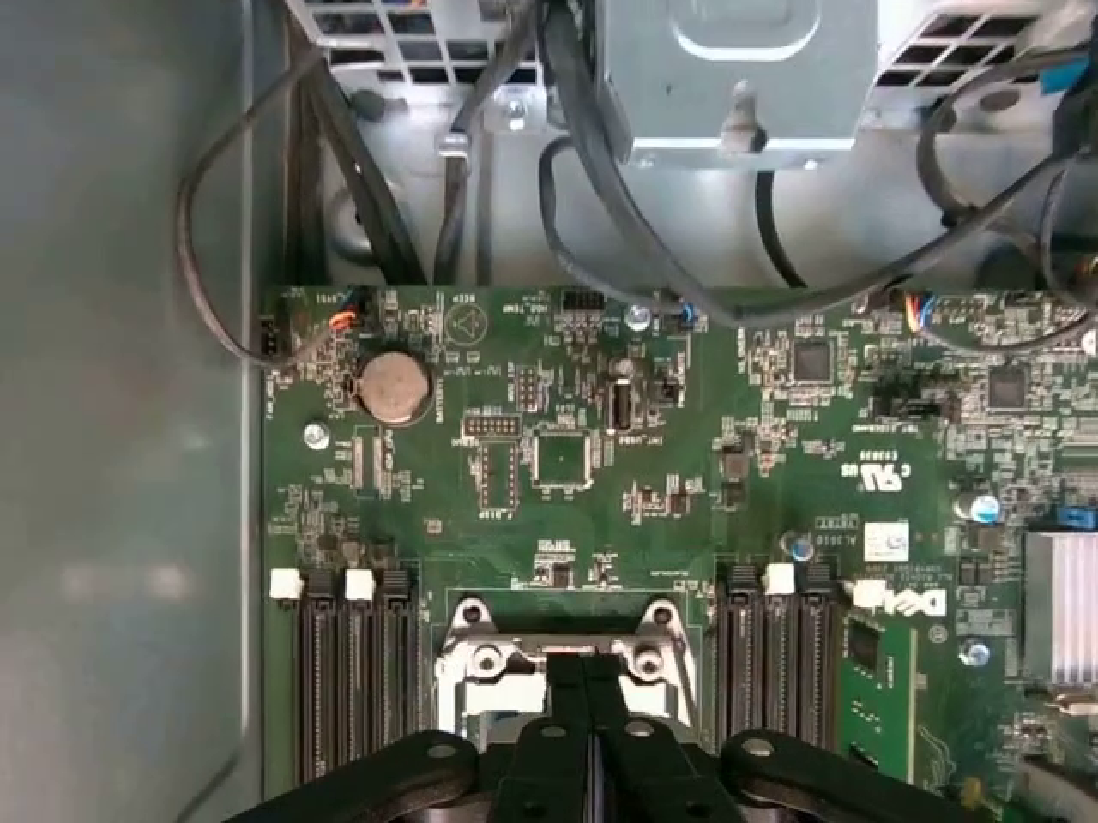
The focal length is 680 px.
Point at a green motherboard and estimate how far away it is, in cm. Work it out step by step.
Location: (829, 484)
Edge pixels: (265, 537), (1025, 554)
Size in the image = √((1025 - 265)² + (554 - 537)²) = 760 px
Physical size ≈ 22.5 cm
Depth = focal length × physical size / size in the image = 680 × 22.5 / 760 = 20.1 cm
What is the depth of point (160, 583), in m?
0.154
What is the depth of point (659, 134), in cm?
11.9
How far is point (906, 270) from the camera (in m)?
0.189
